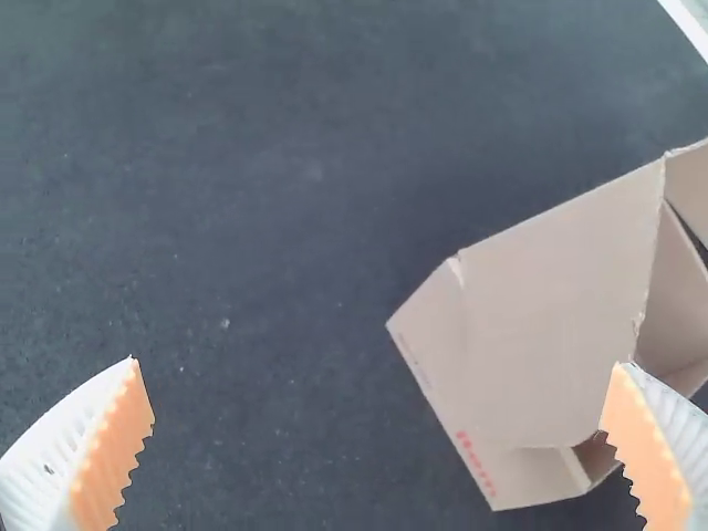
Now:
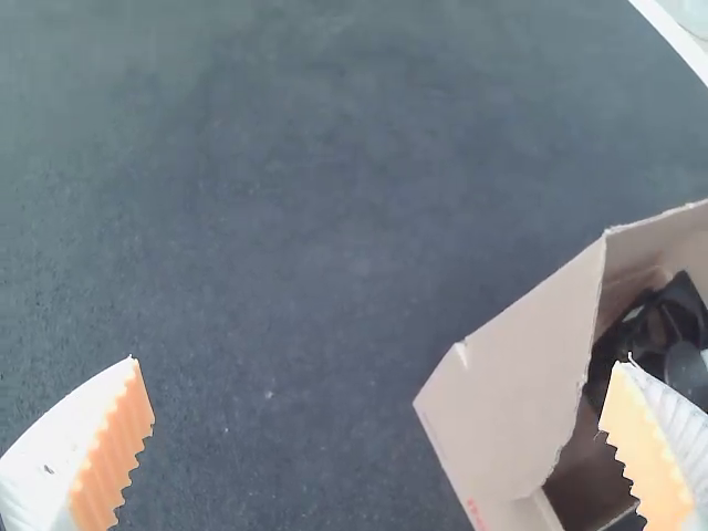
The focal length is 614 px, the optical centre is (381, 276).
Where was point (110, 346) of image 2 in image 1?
[41, 283]
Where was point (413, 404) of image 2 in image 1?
[386, 325]
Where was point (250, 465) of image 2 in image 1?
[212, 409]
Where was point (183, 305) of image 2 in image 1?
[120, 228]
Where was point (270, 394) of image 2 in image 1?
[227, 323]
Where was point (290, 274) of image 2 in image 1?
[237, 185]
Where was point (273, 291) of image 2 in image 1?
[220, 205]
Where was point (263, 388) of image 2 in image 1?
[219, 317]
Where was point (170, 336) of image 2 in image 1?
[109, 265]
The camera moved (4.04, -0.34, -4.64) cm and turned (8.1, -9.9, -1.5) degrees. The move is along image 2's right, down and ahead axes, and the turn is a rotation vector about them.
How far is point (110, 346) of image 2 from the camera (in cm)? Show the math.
Same point in image 1: (41, 283)
Lens distortion: too large to triangulate
Depth ≈ 36.1 cm
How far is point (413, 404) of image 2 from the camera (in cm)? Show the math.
Same point in image 1: (386, 325)
Lens distortion: small
Without the rotation = (386, 325) rotated by (-8.1, 9.9, 1.5) degrees = (492, 417)
Shift in x = 492 − 413 = 79 px
Pixels from centre = 492 − 381 = 111 px
Depth = (focal length × move right − pixels from centre × move ahead) ÷ shift = (614 × 4.04 − 111 × (-4.64)) ÷ 79 = (2480.56 − (-515.04)) ÷ 79 = 2995.6 ÷ 79 = 37.9 cm
